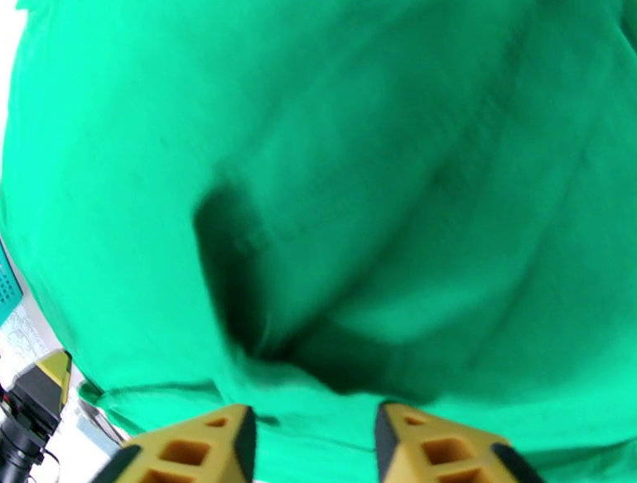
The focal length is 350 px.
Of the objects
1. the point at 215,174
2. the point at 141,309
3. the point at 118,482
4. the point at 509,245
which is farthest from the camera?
the point at 141,309

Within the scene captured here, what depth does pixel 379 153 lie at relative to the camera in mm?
68

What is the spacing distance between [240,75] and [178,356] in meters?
0.134

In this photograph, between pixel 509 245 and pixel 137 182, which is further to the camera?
pixel 137 182

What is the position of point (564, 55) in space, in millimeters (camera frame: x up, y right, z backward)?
(37, 48, -46)

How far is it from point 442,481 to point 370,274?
0.054 metres

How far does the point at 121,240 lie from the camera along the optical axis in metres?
0.133

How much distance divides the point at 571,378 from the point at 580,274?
0.034 metres

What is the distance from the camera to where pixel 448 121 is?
61mm

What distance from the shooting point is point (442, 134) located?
0.206 feet

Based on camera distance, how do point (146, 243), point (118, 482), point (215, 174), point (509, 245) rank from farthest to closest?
point (146, 243) → point (215, 174) → point (509, 245) → point (118, 482)

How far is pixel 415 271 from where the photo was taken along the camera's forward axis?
0.267 ft

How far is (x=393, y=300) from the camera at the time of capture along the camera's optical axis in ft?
0.286

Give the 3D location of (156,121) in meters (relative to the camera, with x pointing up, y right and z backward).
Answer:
(0.037, -0.050, -0.094)

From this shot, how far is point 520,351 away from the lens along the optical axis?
2.98 inches

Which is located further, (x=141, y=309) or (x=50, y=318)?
(x=50, y=318)

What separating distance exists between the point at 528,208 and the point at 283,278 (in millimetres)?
63

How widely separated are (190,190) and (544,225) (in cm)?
9.3

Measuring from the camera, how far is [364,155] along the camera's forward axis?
70mm

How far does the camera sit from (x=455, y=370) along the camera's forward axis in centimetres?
8.6

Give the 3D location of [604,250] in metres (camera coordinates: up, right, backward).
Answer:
(-0.002, 0.063, -0.056)

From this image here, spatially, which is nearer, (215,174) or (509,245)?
(509,245)

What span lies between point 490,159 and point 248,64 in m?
0.059
